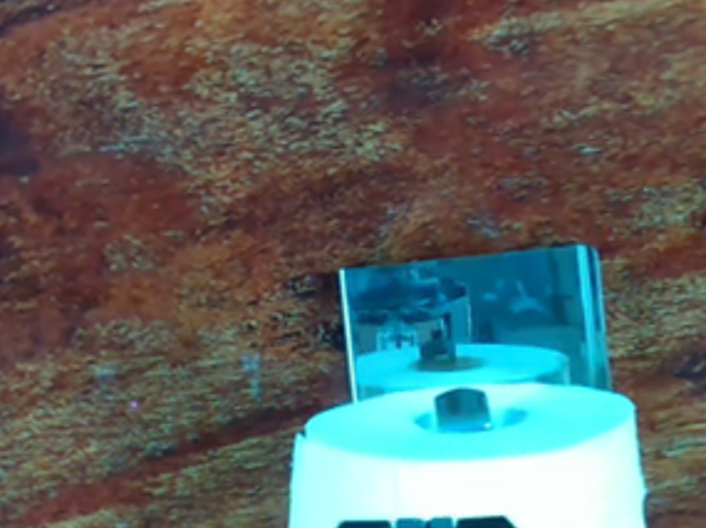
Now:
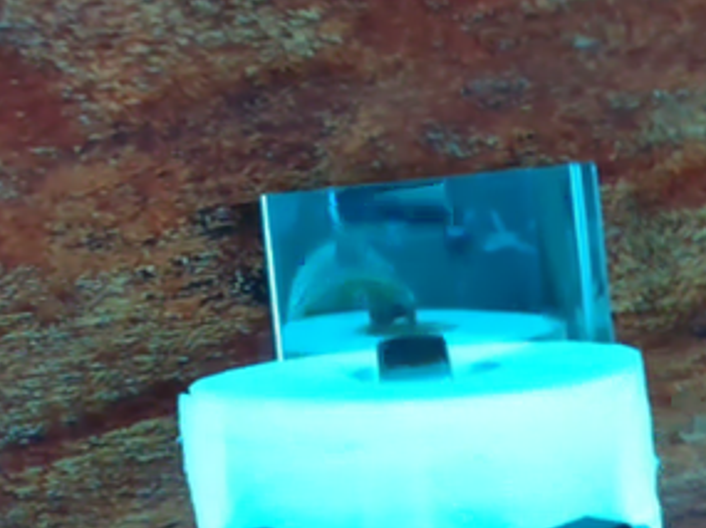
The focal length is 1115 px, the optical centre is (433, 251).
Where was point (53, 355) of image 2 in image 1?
[180, 389]
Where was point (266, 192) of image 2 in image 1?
[343, 266]
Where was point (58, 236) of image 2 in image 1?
[184, 298]
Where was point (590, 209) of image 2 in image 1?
[593, 280]
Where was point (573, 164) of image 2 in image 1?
[580, 245]
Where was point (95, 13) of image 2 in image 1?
[213, 128]
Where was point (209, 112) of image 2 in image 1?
[298, 203]
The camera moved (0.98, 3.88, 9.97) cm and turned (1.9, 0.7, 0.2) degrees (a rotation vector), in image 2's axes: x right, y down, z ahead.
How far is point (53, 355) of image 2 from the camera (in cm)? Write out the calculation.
Same point in image 1: (180, 389)
Lens distortion: small
Corrected for the turn = (180, 389) rotated by (-1.9, -0.7, -0.2) degrees = (165, 428)
Parallax in x = 165 - 53 = 112 px
Pixels from centre = 165 - 433 = -268 px
Depth = (focal length * move right - pixels from centre * move ahead) / parallax = (1115 * 0.98 - (-268) * 9.97) / 112 = (1092.7 - (-2671.96)) / 112 = 3764.66 / 112 = 33.6 cm
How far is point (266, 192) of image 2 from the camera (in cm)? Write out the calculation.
Same point in image 1: (343, 266)
Lens distortion: small
Corrected for the turn = (343, 266) rotated by (-1.9, -0.7, -0.2) degrees = (329, 303)
Parallax in y = 303 - 192 = 111 px
Pixels from centre = 303 - 251 = 52 px
Depth = (focal length * move down - pixels from centre * move ahead) / parallax = (1115 * 3.88 - 52 * 9.97) / 111 = (4326.2 - 518.44) / 111 = 3807.76 / 111 = 34.3 cm
